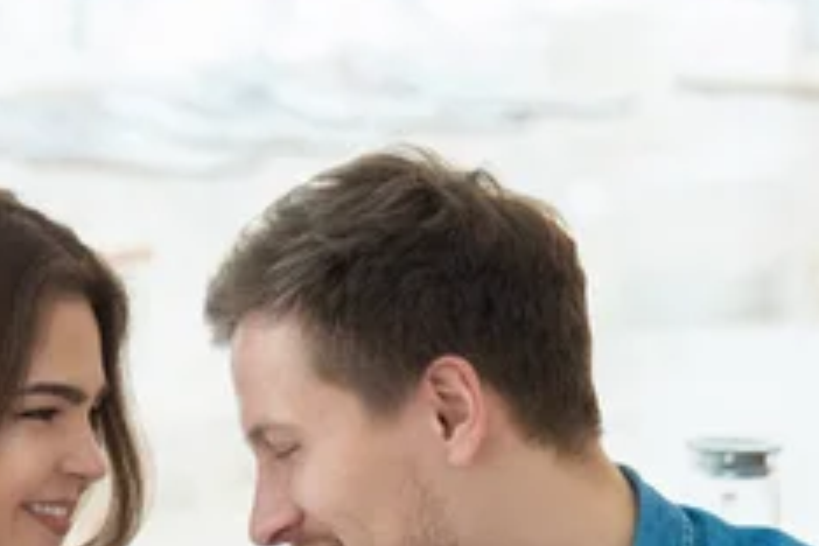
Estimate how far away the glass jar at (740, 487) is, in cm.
387.6
